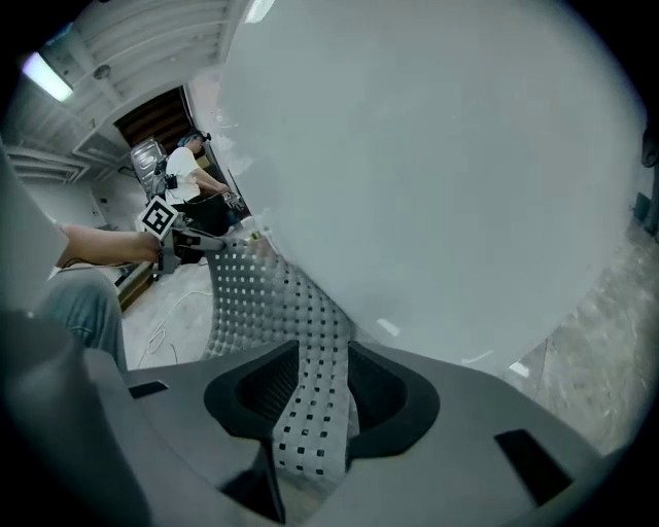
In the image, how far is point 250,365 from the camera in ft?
0.223

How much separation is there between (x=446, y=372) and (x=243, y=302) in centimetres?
37.5

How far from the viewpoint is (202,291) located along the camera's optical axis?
0.681 meters

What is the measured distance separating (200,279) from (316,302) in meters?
0.903

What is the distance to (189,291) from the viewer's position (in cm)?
72.1

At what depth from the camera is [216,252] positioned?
0.323 metres

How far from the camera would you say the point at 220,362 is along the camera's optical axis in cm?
6.5

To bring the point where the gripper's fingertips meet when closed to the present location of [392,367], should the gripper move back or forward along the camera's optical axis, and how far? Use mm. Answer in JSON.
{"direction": "back", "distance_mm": 40}

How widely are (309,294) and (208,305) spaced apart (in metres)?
0.560

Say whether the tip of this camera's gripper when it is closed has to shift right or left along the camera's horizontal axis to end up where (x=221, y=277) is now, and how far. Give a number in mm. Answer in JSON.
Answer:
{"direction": "left", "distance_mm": 250}

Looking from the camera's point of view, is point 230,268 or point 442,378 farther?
point 230,268

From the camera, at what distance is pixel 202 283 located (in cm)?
75.0

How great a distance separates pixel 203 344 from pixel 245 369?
57.2cm

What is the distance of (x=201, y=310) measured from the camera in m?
0.562

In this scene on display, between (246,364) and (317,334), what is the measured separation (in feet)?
0.774

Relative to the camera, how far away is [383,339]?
274mm

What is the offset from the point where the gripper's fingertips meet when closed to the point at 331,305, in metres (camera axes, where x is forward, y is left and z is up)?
(0.209, -0.013, -0.031)

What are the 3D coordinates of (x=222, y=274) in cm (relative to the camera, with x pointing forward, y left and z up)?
(33.4, 25.3, -2.4)

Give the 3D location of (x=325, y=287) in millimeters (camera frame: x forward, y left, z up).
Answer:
(334, 4, -50)

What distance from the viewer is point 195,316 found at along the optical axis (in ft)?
1.772

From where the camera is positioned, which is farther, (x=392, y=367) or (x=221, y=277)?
(x=221, y=277)

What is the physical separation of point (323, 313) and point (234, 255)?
0.249 metres

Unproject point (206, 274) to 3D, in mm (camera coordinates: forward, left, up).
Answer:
(826, 756, -61)

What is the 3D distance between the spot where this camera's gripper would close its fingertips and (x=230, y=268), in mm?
327
